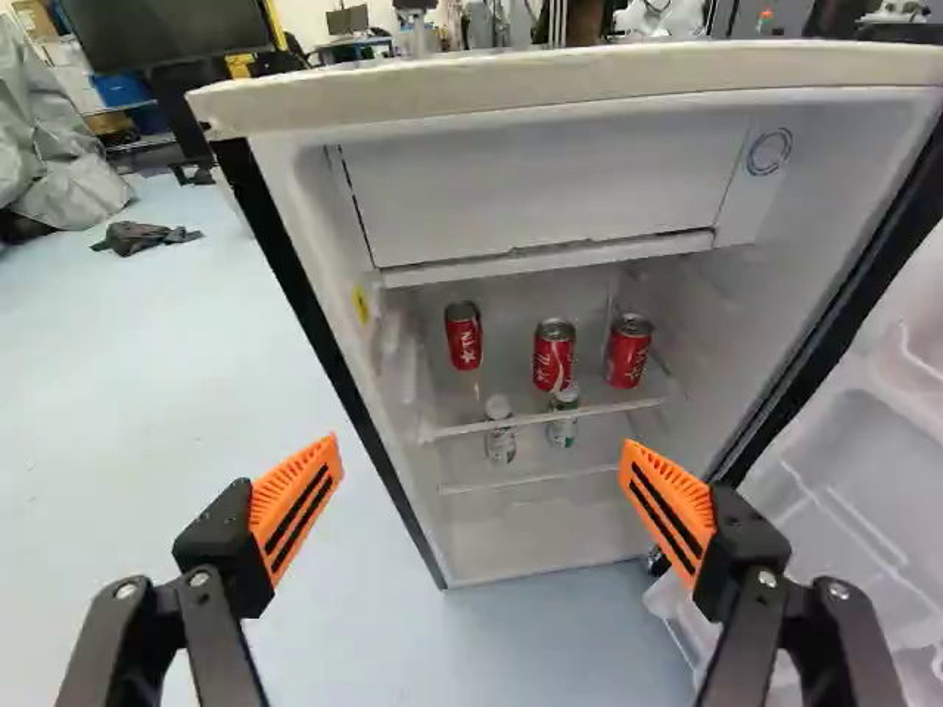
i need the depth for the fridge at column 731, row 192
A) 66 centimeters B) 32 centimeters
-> B) 32 centimeters
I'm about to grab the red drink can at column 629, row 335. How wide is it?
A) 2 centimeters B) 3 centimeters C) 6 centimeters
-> C) 6 centimeters
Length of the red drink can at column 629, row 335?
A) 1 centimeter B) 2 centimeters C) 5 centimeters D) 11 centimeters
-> D) 11 centimeters
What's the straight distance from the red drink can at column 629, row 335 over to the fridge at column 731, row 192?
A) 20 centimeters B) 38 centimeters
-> A) 20 centimeters
